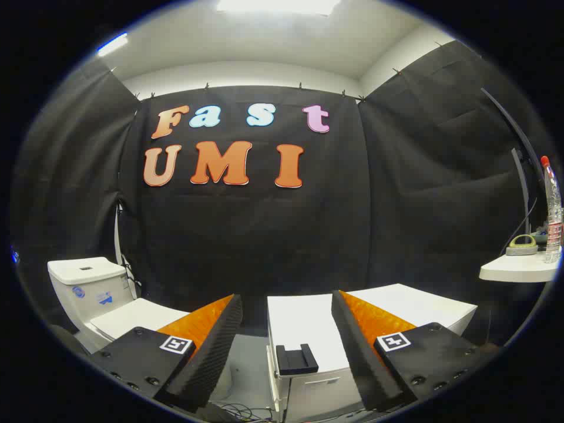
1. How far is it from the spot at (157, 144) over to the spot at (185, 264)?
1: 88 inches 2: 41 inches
2
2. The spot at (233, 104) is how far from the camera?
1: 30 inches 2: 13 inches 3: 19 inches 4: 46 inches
4
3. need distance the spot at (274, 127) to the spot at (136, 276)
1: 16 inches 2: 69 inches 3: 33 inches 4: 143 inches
2
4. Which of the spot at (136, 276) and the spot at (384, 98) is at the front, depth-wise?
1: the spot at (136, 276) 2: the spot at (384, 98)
2
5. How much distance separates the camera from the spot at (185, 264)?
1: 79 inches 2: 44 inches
2
